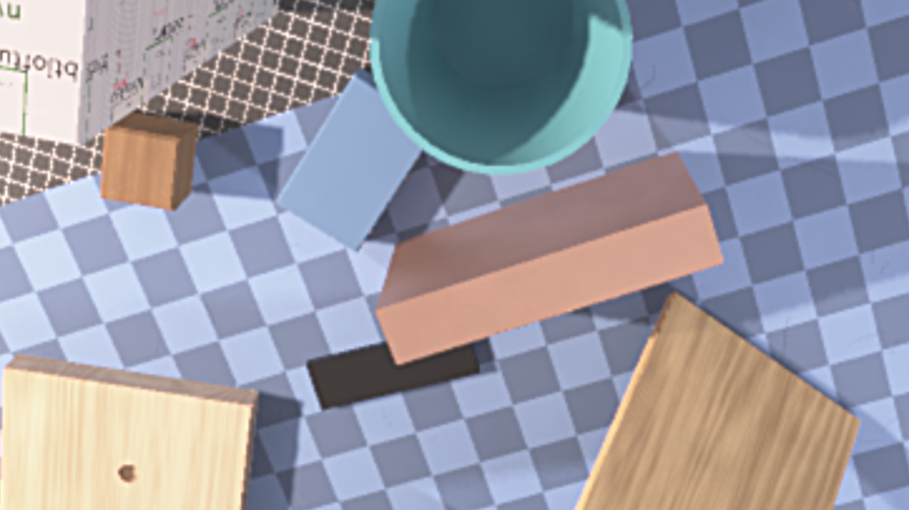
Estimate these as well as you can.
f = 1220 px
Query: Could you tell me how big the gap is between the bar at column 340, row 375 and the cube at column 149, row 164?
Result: 9.0 centimeters
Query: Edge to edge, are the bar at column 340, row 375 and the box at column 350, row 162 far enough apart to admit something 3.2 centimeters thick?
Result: yes
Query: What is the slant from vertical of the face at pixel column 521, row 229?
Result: 0 deg
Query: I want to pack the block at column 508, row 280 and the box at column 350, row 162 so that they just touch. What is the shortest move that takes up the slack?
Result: 1.3 centimeters
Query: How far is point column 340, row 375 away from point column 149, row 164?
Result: 12.6 centimeters
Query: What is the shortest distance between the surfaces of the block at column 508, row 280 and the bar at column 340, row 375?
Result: 2.0 centimeters
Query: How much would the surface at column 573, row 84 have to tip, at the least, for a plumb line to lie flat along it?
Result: 10 deg
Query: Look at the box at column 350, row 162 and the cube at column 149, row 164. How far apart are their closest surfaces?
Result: 3.9 centimeters
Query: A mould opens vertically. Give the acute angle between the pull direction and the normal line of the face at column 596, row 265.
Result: 0 deg
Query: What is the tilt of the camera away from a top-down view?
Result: 18 deg
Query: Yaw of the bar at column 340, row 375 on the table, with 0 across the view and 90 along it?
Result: 15 deg
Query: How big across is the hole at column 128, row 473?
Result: 1.0 centimeters
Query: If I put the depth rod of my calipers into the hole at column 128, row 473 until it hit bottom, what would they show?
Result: 0.5 centimeters
